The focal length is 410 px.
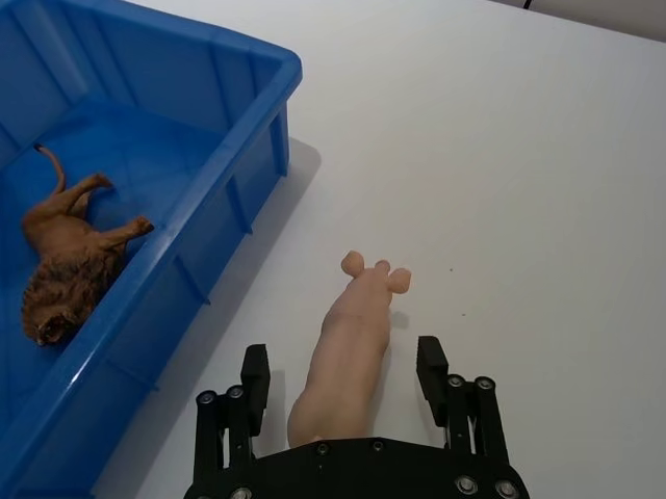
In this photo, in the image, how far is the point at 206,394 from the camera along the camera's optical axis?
0.481 ft

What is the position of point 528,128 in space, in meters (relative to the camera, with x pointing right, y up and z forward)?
(0.143, 0.088, 0.294)

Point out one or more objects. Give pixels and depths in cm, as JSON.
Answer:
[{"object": "doll", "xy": [350, 347], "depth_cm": 15.4}, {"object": "lion", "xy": [67, 274], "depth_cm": 18.6}, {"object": "box", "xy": [280, 68], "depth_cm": 21.0}]

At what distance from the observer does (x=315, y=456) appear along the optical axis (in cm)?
10.9

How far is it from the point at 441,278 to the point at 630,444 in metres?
0.114

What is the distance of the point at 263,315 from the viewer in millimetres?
216

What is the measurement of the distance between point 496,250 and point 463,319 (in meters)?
0.051

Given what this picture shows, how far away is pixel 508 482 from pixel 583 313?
153mm

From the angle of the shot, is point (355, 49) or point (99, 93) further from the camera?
point (355, 49)

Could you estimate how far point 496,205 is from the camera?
0.845 ft

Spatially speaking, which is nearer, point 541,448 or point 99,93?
point 541,448

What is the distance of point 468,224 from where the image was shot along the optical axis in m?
0.249

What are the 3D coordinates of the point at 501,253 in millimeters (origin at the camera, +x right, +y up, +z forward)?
(100, -2, 239)

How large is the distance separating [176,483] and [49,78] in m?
0.254

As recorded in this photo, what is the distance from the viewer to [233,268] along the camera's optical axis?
229 mm

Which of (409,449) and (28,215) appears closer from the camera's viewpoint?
(409,449)

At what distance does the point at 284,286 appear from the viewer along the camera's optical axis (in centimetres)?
22.4

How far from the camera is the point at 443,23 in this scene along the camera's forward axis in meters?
0.356
